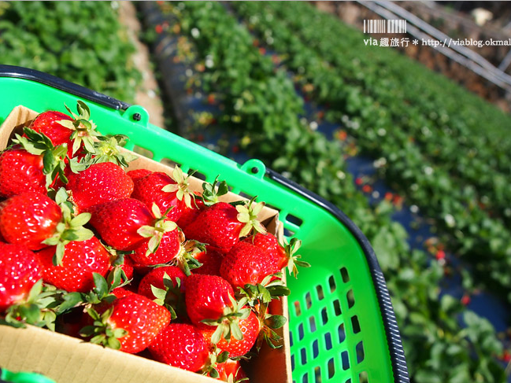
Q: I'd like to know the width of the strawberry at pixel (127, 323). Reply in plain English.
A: A grasp on the strawberry at pixel (127, 323) requires a jaw opening of about 0.028 meters.
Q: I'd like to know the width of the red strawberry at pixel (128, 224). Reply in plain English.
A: A grasp on the red strawberry at pixel (128, 224) requires a jaw opening of about 0.028 meters.
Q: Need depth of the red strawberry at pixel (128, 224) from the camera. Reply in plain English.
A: From where the picture was taken, the red strawberry at pixel (128, 224) is about 0.316 meters away.
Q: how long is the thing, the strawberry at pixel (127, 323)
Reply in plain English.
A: The object referred to as the strawberry at pixel (127, 323) is roughly 0.044 meters long.
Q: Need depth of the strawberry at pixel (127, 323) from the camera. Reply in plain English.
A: The camera sees the strawberry at pixel (127, 323) at a depth of 0.287 meters.
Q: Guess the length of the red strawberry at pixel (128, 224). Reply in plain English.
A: A ruler laid along the red strawberry at pixel (128, 224) would read about 0.045 meters.
